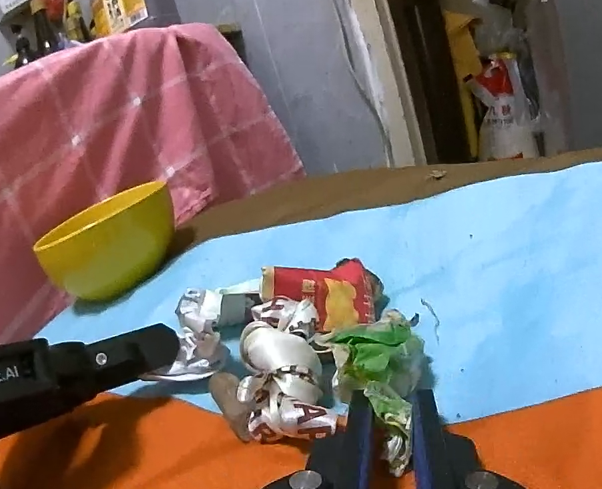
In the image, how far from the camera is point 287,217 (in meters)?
0.300

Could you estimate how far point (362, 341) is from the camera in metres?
0.127

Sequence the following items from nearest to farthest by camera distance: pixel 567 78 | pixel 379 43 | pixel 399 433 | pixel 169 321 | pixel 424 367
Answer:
pixel 399 433, pixel 424 367, pixel 169 321, pixel 379 43, pixel 567 78

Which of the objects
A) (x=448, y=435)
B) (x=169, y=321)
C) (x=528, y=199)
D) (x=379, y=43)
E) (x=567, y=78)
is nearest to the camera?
(x=448, y=435)

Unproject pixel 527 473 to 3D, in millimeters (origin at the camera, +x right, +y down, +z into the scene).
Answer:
(54, 56, 77)

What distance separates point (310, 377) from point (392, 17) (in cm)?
68.0

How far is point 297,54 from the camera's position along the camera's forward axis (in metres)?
0.672

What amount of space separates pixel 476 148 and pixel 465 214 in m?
1.443

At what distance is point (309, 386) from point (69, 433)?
14.4 centimetres

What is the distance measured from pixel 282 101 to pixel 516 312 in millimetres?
670

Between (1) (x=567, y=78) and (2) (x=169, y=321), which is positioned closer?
(2) (x=169, y=321)

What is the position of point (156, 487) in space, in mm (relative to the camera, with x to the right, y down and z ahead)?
(-57, 84, 123)

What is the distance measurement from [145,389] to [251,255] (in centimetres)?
11.7

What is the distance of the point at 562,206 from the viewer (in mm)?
167

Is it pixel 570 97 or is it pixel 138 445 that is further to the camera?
pixel 570 97

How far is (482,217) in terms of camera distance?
196mm

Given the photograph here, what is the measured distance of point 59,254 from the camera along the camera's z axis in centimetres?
28.5

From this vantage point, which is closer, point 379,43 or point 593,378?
point 593,378

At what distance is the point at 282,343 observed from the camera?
143 millimetres

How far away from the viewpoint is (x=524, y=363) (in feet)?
0.366

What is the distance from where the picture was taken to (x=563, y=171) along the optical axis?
7.46 inches

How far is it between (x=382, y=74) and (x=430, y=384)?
619mm

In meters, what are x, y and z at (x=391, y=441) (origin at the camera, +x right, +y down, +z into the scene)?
(0.024, 0.056, 0.105)
